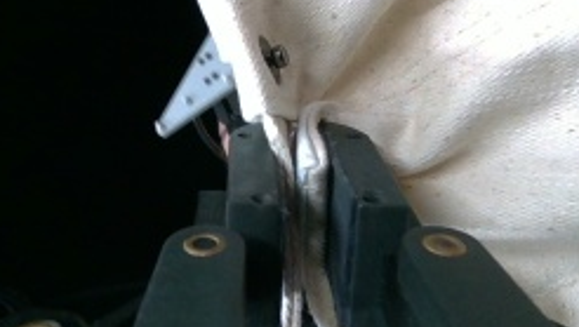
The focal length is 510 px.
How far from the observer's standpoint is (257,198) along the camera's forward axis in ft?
0.281

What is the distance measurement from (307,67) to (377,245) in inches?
2.36

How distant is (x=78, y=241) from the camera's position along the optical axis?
4.080ft

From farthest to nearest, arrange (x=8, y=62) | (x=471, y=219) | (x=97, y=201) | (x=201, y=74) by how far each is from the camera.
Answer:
(x=97, y=201) → (x=8, y=62) → (x=201, y=74) → (x=471, y=219)

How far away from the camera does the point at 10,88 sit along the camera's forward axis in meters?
1.060

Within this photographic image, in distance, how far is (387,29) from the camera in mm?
142

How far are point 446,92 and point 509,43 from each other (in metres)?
0.021

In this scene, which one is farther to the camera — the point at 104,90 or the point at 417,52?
the point at 104,90

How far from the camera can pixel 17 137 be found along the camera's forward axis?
110.0 cm

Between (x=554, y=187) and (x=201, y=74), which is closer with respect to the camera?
(x=554, y=187)

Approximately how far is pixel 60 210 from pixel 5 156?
0.182 meters

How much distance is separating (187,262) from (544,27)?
0.114 meters

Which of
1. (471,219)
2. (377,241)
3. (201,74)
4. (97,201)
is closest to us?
(377,241)

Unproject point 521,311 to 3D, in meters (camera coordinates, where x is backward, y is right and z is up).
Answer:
(-0.065, 0.028, -0.018)

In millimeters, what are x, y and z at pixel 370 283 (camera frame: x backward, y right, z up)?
(-86, 13, -19)

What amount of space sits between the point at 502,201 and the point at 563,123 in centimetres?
3.2

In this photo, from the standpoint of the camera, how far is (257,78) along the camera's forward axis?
0.106 m

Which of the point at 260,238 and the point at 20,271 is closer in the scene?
the point at 260,238

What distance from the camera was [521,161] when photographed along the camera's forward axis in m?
0.161

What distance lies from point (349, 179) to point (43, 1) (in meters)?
1.141

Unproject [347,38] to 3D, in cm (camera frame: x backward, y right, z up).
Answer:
(-12.9, 1.4, 3.2)

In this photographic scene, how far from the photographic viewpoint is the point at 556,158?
0.153 m

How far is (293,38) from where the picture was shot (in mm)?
125
